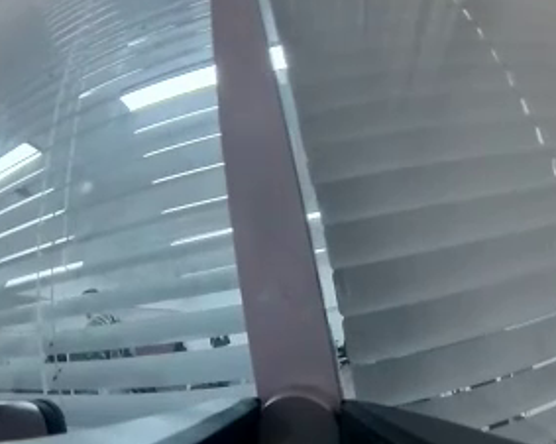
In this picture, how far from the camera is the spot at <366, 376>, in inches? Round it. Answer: About 5 inches.
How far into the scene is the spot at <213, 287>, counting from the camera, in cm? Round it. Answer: About 16 centimeters.
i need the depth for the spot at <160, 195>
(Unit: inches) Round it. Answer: About 7 inches.
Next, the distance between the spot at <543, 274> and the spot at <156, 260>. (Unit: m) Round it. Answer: About 0.22 meters.
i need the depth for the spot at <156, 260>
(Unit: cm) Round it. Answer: About 17 centimeters.
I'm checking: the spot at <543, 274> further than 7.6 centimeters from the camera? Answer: Yep.
